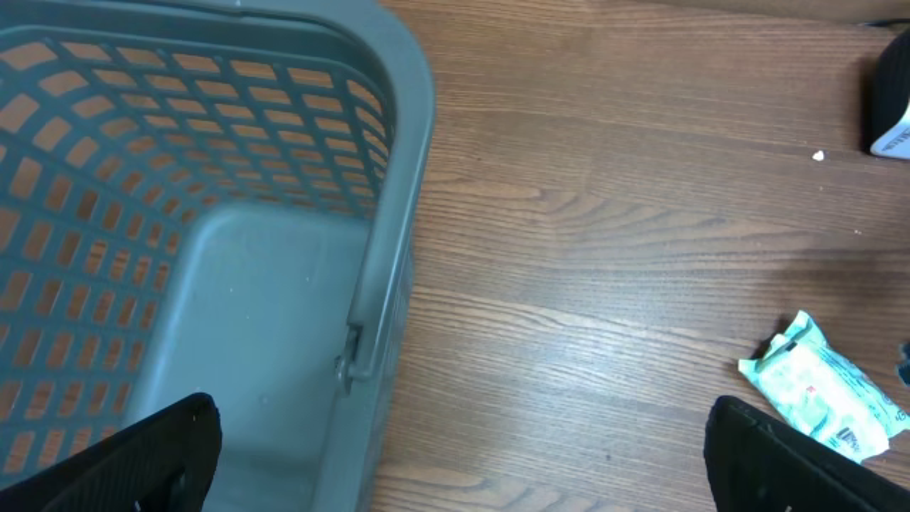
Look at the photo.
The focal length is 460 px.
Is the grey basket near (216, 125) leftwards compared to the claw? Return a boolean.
True
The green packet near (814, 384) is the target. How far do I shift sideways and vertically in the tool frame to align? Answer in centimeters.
Move the gripper 30.5 cm to the right and 19.8 cm down.
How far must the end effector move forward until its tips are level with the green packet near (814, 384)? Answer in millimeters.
The green packet near (814, 384) is 234 mm ahead.
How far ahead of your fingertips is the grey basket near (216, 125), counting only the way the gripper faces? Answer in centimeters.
About 27.8 cm along the axis.
